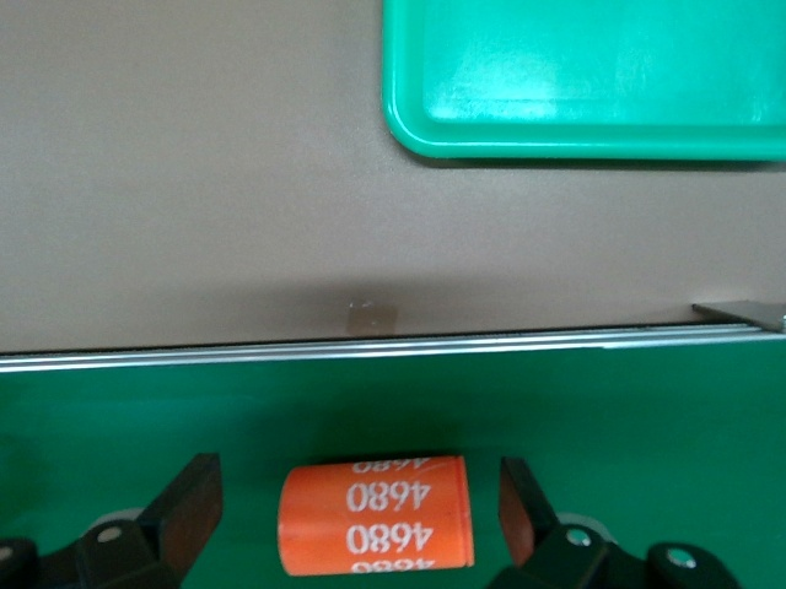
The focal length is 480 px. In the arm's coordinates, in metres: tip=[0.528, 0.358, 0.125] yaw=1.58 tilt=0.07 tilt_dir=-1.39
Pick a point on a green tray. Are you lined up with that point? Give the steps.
Green tray: pixel (495, 79)
Where the gripper would land: (380, 405)
Offset right in the picture ≈ 0.062 m
Offset up in the picture ≈ 0.166 m
Picture right, in the arm's axes = (cos(yaw), sin(yaw)) = (cos(1.58), sin(1.58)) = (-0.009, 1.000)
Picture up, in the arm's axes = (-sin(yaw), cos(yaw)) = (-1.000, -0.009)
Move = offset right × picture right + offset up × picture up = 0.062 × (-0.009, 1.000) + 0.166 × (-1.000, -0.009) = (-0.167, 0.061) m
Target = tip + move = (0.528, 0.358) + (-0.167, 0.061) = (0.361, 0.419) m
Length of the move = √((-0.167)² + 0.061²) = 0.178 m
Lined up (within 0.02 m)? 0.178 ≥ 0.02, so no
